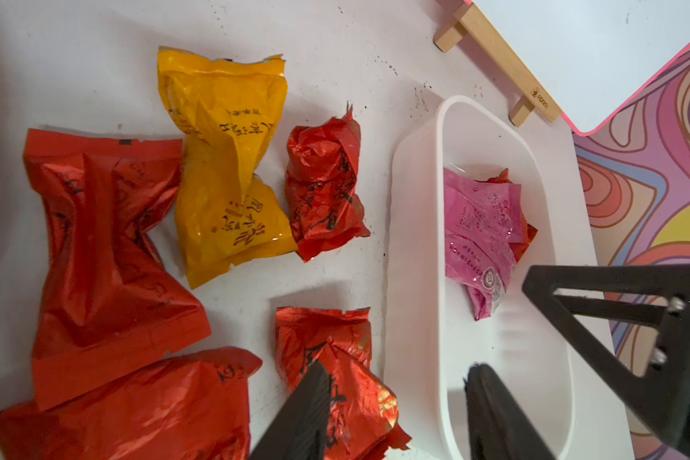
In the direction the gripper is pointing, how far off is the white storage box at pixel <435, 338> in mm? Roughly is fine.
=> 79 millimetres
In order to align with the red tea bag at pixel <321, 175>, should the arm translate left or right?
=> left
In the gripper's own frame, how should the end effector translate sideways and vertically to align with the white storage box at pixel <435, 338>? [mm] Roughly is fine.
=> right: 22 millimetres and down: 74 millimetres
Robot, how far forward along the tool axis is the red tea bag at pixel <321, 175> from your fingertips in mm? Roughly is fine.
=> 128 millimetres
